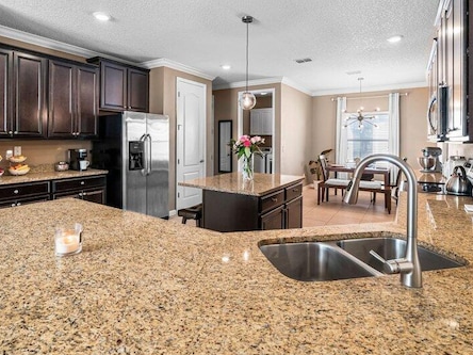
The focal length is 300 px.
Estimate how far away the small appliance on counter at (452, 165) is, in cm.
305.5
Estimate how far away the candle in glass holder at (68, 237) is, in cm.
107.4
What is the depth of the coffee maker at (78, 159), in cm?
414.8
